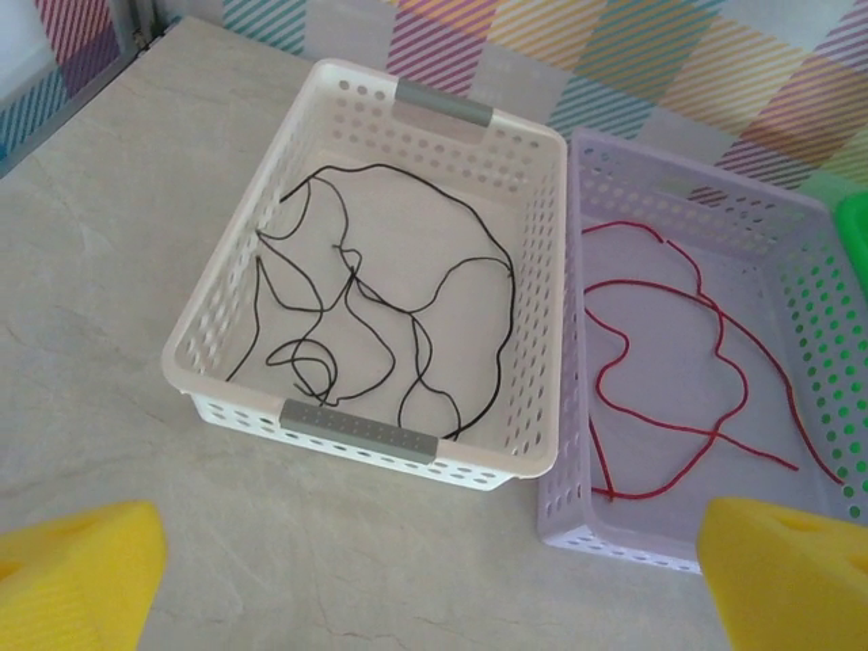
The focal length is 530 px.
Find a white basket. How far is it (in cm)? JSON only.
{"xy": [354, 115], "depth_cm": 44.8}
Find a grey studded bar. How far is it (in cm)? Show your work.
Location: (308, 419)
Edge pixels: (281, 412), (436, 452)
Span in the image = sqrt((436 - 281)**2 + (452 - 412)**2) = 160 px
Actual span ~ 7.9 cm
Depth = focal length * actual span / span in the image = 530 * 7.9 / 160 = 26.2 cm
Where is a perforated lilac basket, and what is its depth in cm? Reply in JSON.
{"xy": [764, 243], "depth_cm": 50.9}
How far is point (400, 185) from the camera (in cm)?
47.2
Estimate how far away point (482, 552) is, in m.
0.327
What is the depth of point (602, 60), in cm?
48.7
